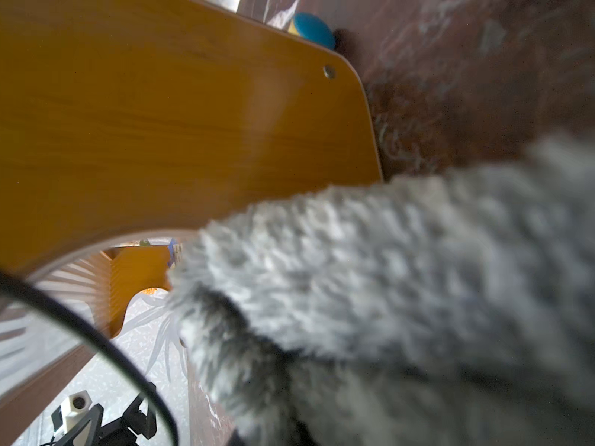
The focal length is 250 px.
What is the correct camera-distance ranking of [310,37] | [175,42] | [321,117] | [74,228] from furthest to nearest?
[310,37]
[321,117]
[175,42]
[74,228]

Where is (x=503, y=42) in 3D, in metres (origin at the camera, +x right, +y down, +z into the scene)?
(0.057, -0.047, 0.075)

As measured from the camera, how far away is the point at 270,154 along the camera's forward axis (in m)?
0.088

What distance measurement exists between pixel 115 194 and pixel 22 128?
0.025 meters

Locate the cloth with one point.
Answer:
[414, 289]

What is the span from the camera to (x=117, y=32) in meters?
0.072

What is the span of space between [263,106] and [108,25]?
51 millimetres

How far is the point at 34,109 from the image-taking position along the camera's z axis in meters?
0.059

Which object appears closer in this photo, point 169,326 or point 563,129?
point 563,129

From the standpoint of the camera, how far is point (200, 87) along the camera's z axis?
3.20 inches

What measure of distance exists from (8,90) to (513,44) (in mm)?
132

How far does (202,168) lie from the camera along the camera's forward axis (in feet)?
0.250

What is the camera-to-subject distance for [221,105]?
0.083m

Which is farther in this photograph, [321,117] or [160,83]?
[321,117]

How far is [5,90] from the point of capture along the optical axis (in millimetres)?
56

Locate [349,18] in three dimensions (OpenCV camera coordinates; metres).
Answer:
(0.025, -0.093, 0.125)

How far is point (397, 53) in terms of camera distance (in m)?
0.103

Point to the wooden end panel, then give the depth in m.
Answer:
(123, 115), 0.069 m

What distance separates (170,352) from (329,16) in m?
0.855
